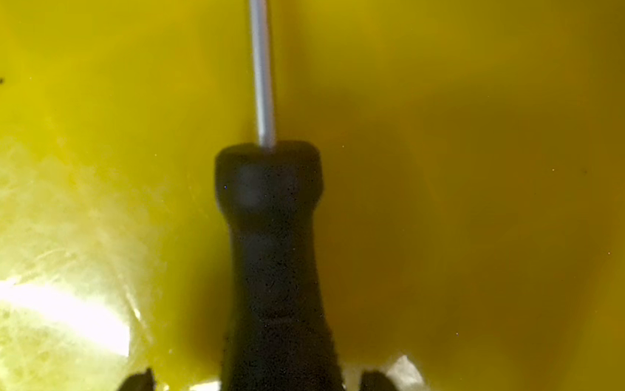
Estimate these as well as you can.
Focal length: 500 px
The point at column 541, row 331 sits 122mm from the camera.
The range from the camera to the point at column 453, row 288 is 117mm.
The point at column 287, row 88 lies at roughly 100mm from the camera.
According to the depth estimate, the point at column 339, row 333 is 117mm from the camera.
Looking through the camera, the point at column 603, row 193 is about 113mm away.
